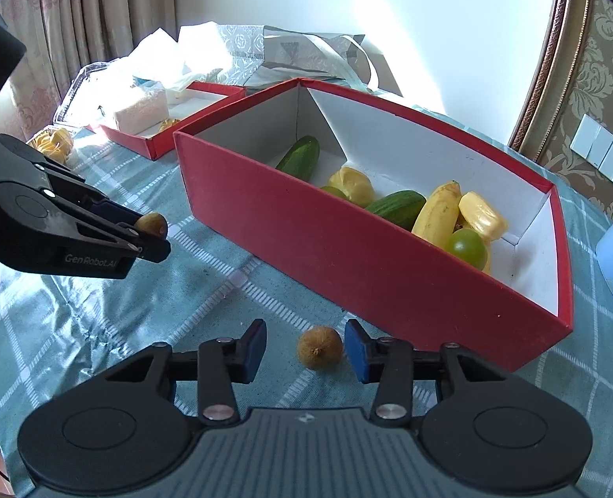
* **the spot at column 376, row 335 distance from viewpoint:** 20.5 cm
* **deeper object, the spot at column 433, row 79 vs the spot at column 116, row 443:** The spot at column 433, row 79
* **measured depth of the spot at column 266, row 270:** 24.1 cm
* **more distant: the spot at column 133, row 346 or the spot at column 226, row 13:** The spot at column 226, row 13
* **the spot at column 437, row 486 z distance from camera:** 3.3 cm
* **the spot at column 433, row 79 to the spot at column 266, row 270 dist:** 65.5 cm
